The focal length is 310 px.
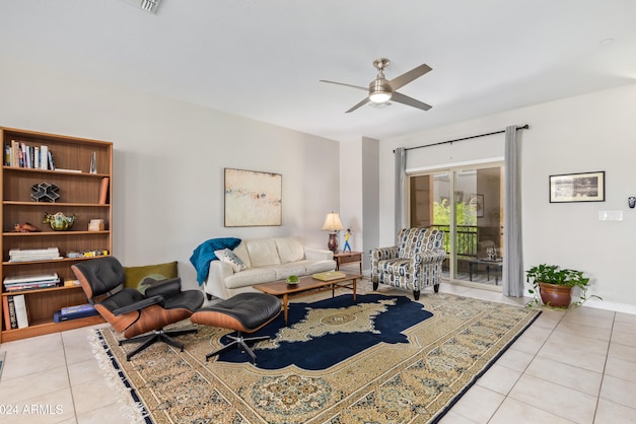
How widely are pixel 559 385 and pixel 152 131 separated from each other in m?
4.94

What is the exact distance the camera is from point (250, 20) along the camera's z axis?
8.42 ft

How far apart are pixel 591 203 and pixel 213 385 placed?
500 cm

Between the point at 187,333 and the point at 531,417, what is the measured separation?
2.93 m

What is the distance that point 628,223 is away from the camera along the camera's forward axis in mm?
3920

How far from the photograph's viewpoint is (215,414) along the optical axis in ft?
6.18

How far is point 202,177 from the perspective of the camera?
15.2 feet

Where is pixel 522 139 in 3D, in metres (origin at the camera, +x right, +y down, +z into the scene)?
(3.10, -1.10, 4.74)

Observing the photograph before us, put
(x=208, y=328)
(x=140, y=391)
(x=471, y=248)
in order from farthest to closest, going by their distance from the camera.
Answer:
(x=471, y=248) > (x=208, y=328) > (x=140, y=391)

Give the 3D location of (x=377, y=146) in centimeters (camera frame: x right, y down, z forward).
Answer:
(127, -140, 663)

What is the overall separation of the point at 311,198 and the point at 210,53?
344 cm

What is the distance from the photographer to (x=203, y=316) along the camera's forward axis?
2.56 metres

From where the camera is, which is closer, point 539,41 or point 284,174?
point 539,41

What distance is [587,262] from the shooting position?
165 inches

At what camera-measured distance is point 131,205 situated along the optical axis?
3952mm

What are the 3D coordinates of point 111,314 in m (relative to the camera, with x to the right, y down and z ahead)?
(-1.74, 0.86, 2.60)

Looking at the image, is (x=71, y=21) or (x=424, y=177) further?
(x=424, y=177)

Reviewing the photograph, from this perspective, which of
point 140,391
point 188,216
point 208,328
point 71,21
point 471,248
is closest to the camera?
point 140,391

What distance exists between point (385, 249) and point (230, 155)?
291cm

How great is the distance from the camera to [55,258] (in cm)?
320

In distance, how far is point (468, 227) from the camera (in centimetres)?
545

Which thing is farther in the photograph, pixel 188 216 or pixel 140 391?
pixel 188 216

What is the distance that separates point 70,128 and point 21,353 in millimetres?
2365
